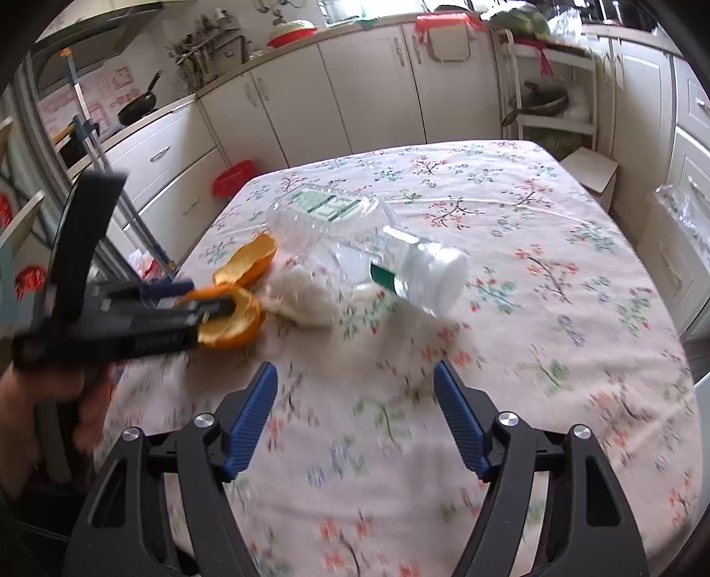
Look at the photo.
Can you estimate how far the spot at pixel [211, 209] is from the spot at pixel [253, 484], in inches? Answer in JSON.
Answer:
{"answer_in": 58}
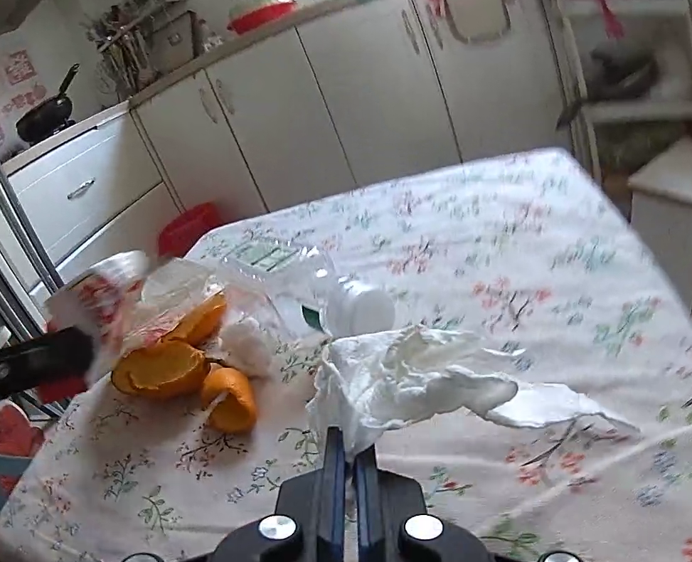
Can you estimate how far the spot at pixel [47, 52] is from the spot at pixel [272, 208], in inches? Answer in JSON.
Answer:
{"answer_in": 59}
